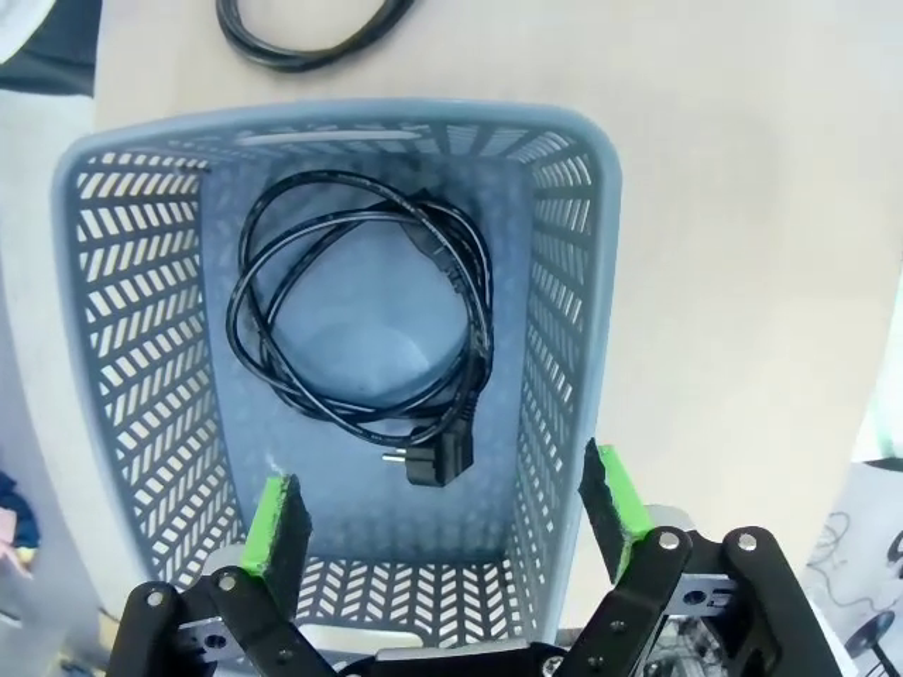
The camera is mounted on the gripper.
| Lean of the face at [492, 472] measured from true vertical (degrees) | 90 |
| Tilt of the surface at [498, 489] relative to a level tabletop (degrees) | 4 |
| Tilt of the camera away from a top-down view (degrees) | 15 |
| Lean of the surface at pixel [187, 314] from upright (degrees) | 3 |
